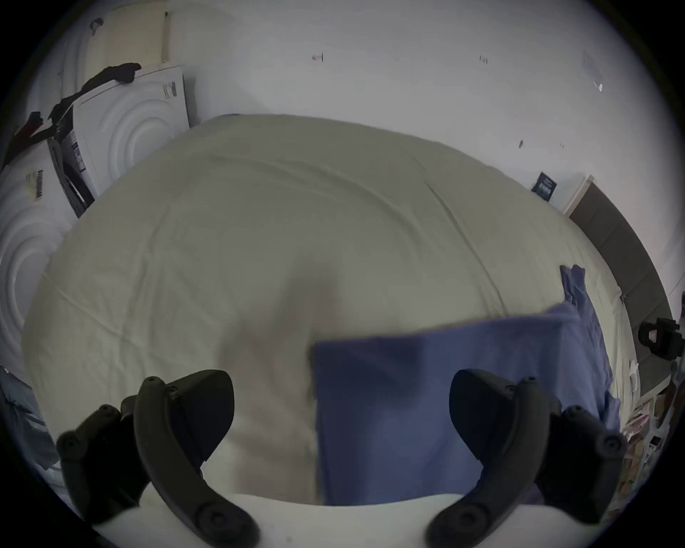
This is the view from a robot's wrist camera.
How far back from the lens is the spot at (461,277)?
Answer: 20.9 centimeters or so.
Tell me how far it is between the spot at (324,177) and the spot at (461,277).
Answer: Approximately 24.0 centimeters.
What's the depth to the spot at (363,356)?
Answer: Approximately 14.7 centimeters.
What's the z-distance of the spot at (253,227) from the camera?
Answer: Approximately 20.9 centimeters.
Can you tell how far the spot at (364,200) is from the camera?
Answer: Around 26.6 centimeters.
